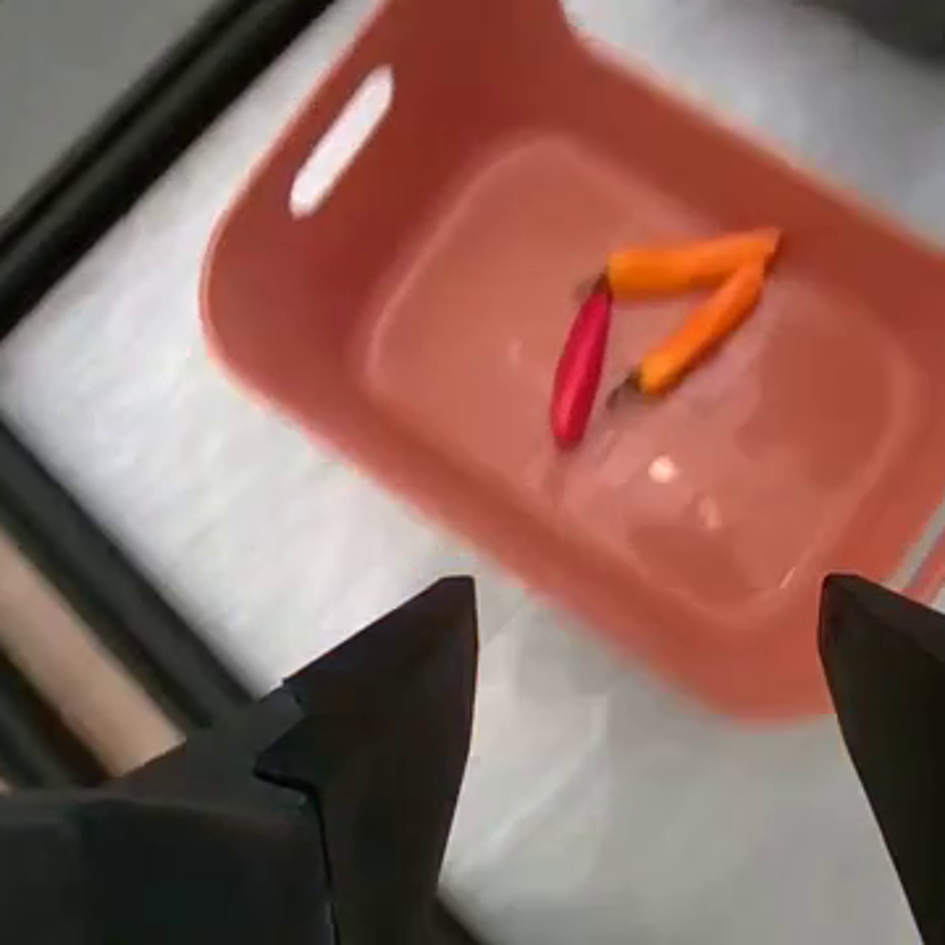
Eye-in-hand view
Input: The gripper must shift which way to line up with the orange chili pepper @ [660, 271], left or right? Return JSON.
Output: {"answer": "right"}
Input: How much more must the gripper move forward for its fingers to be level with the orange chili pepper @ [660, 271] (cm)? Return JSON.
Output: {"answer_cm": 19.1}
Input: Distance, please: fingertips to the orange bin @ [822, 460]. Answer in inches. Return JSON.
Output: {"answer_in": 7.3}
